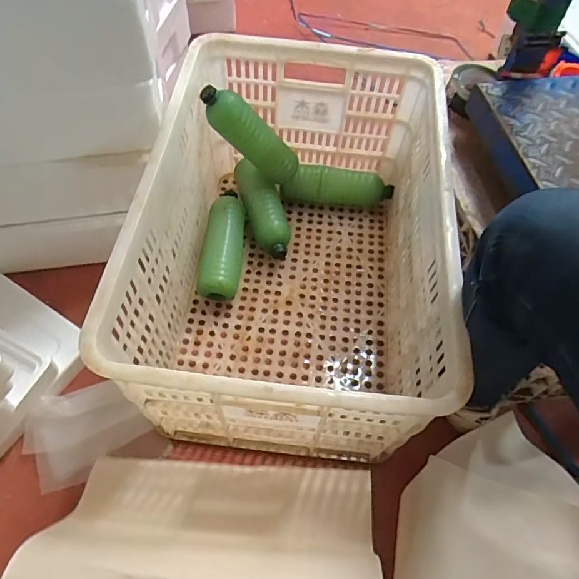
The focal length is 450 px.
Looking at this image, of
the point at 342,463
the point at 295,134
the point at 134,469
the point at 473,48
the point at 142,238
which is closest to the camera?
the point at 142,238

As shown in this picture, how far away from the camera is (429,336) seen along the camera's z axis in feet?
1.90

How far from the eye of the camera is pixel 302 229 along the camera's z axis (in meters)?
0.94

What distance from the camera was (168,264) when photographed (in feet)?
2.23

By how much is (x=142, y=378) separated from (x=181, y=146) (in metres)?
0.38

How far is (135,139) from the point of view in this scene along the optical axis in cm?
68.7

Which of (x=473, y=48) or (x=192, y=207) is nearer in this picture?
(x=192, y=207)

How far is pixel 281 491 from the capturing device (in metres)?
0.61

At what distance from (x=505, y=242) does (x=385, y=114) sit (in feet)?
1.77

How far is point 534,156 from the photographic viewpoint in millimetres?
686

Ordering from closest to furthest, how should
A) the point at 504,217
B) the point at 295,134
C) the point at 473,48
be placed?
the point at 504,217, the point at 295,134, the point at 473,48

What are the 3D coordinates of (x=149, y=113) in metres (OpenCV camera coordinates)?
(-0.204, -0.257, 0.660)

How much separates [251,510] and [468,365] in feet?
1.13

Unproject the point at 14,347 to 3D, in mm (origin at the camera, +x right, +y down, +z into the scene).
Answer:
(-435, 93, 715)

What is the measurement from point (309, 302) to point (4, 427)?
0.52m

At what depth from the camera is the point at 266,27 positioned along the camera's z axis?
1328 mm

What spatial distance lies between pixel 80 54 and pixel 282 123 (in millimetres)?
375

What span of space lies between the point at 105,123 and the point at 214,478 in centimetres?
53.6

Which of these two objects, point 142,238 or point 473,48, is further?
point 473,48

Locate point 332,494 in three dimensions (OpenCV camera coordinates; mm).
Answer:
(57, 271, 598)

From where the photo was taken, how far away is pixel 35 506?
673mm

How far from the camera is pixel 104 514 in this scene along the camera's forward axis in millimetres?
615

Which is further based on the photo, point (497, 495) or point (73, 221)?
point (73, 221)
